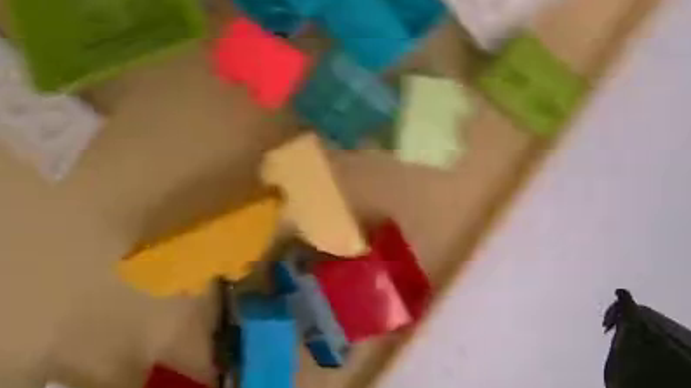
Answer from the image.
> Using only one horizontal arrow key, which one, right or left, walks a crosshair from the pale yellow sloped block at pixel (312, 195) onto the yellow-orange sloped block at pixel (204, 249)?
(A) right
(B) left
B
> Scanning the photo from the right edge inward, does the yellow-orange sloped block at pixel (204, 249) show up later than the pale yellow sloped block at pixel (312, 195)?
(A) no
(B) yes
B
